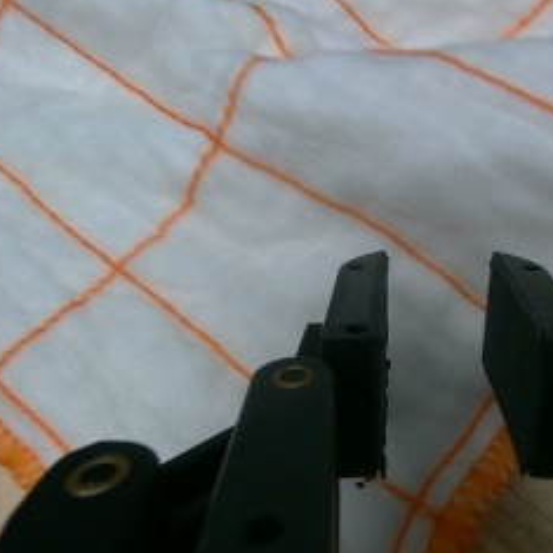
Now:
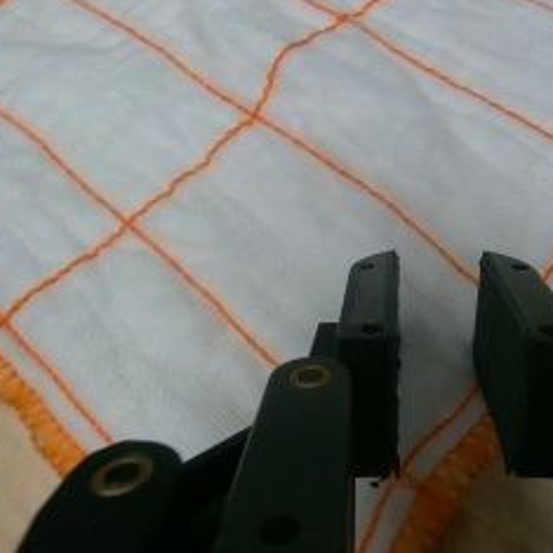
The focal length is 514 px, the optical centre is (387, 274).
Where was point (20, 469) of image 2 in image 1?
out of view
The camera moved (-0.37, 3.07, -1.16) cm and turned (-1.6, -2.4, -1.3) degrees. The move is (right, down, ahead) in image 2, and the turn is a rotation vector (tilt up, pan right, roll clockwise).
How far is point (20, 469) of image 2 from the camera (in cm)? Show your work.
Match in image 1: out of view, so can't triangulate
Estimated depth ≈ 11.0 cm
